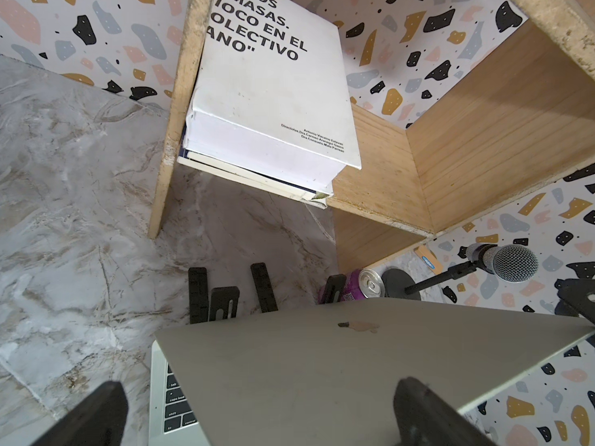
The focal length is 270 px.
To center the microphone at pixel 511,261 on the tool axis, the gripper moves 34.2 cm right and 10.4 cm down.
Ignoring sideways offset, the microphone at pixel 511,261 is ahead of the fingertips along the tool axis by 25.9 cm.
